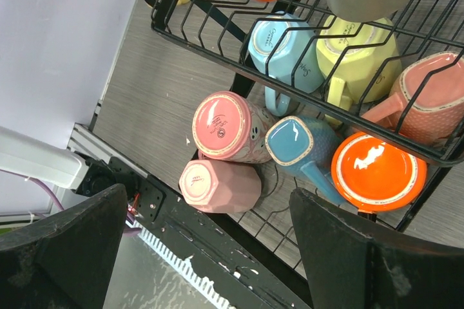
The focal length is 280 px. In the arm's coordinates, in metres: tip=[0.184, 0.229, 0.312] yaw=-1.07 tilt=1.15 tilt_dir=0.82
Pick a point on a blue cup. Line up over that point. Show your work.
Blue cup: at (302, 140)
Spot straight below the gripper: (330, 201)
Offset right in the picture ≈ 0.004 m
Offset up in the picture ≈ 0.062 m
Picture right, in the arm's axes = (cos(yaw), sin(yaw)) = (cos(-1.07), sin(-1.07)) = (0.480, -0.877)
Picture up, in the arm's axes = (-sin(yaw), cos(yaw)) = (0.877, 0.480)
Move = offset right · picture right + offset up · picture up = 0.004 · (0.480, -0.877) + 0.062 · (0.877, 0.480) = (0.056, 0.026) m
Target = tip + move = (0.184, 0.229) + (0.056, 0.026) = (0.240, 0.255) m
Distance to move = √(0.056² + 0.026²) = 0.062 m
Lined up before moving (within 0.02 m)? 0.062 ≥ 0.02, so no
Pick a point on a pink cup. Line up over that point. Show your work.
Pink cup: at (232, 123)
Spot straight below the gripper: (330, 201)
Offset right in the picture ≈ -0.075 m
Offset up in the picture ≈ 0.090 m
Picture right, in the arm's axes = (cos(yaw), sin(yaw)) = (cos(-1.07), sin(-1.07)) = (0.480, -0.877)
Picture up, in the arm's axes = (-sin(yaw), cos(yaw)) = (0.877, 0.480)
Move = offset right · picture right + offset up · picture up = -0.075 · (0.480, -0.877) + 0.090 · (0.877, 0.480) = (0.043, 0.109) m
Target = tip + move = (0.184, 0.229) + (0.043, 0.109) = (0.227, 0.338) m
Distance to move = √(0.043² + 0.109²) = 0.117 m
Lined up before moving (within 0.02 m)? 0.117 ≥ 0.02, so no
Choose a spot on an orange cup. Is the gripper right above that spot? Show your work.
Orange cup: at (378, 174)
Spot straight below the gripper: (330, 201)
Offset right in the picture ≈ 0.068 m
Offset up in the picture ≈ 0.023 m
Picture right, in the arm's axes = (cos(yaw), sin(yaw)) = (cos(-1.07), sin(-1.07)) = (0.480, -0.877)
Picture up, in the arm's axes = (-sin(yaw), cos(yaw)) = (0.877, 0.480)
Move = offset right · picture right + offset up · picture up = 0.068 · (0.480, -0.877) + 0.023 · (0.877, 0.480) = (0.053, -0.049) m
Target = tip + move = (0.184, 0.229) + (0.053, -0.049) = (0.237, 0.180) m
Distance to move = √(0.053² + (-0.049)²) = 0.072 m
Lined up (within 0.02 m)? 0.072 ≥ 0.02, so no
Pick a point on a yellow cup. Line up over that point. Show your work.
Yellow cup: at (361, 61)
Spot straight below the gripper: (330, 201)
Offset right in the picture ≈ 0.066 m
Offset up in the picture ≈ 0.131 m
Picture right, in the arm's axes = (cos(yaw), sin(yaw)) = (cos(-1.07), sin(-1.07)) = (0.480, -0.877)
Picture up, in the arm's axes = (-sin(yaw), cos(yaw)) = (0.877, 0.480)
Move = offset right · picture right + offset up · picture up = 0.066 · (0.480, -0.877) + 0.131 · (0.877, 0.480) = (0.147, 0.005) m
Target = tip + move = (0.184, 0.229) + (0.147, 0.005) = (0.331, 0.234) m
Distance to move = √(0.147² + 0.005²) = 0.147 m
Lined up before moving (within 0.02 m)? 0.147 ≥ 0.02, so no
